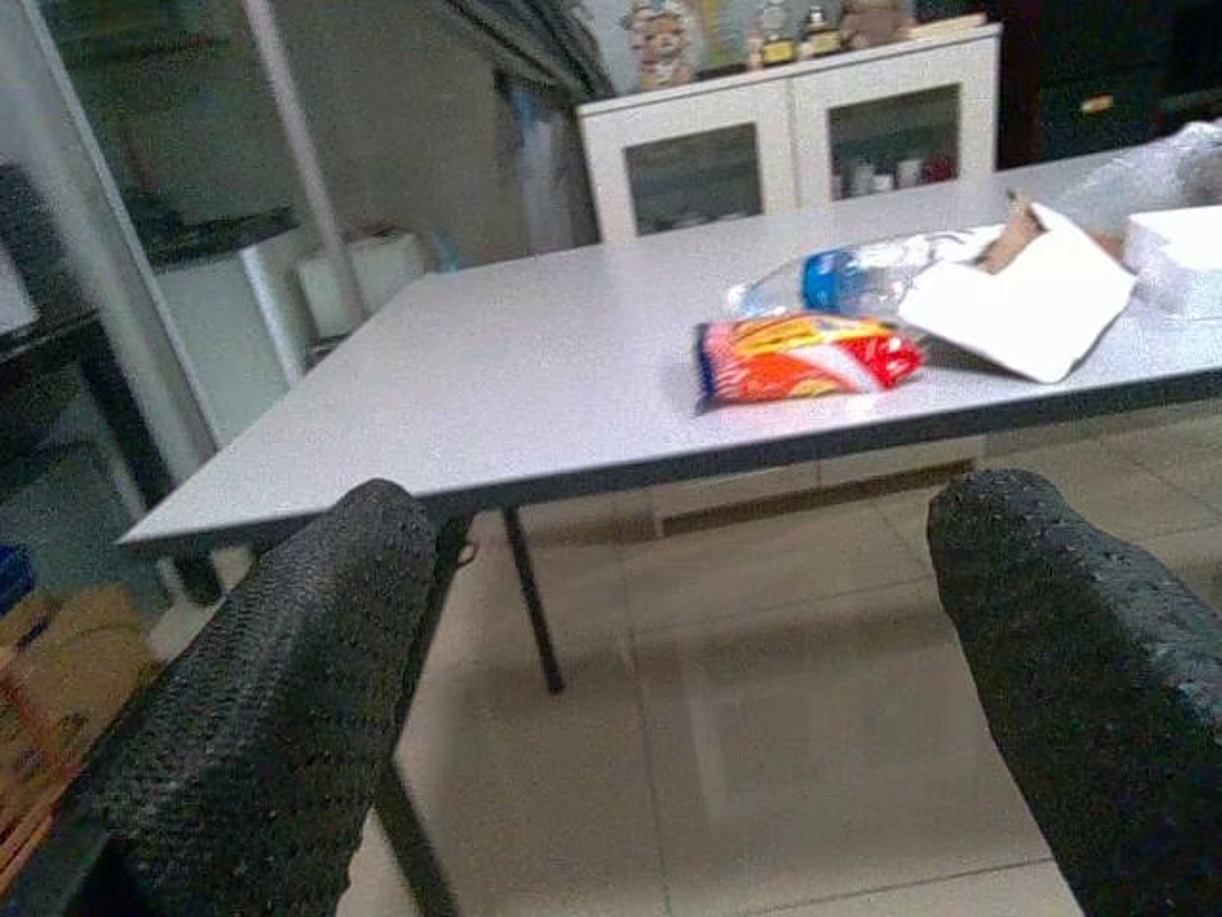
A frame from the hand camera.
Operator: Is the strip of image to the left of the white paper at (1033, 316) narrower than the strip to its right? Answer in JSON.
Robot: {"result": "no"}
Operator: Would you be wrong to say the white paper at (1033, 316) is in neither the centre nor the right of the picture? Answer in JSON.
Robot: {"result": "yes"}
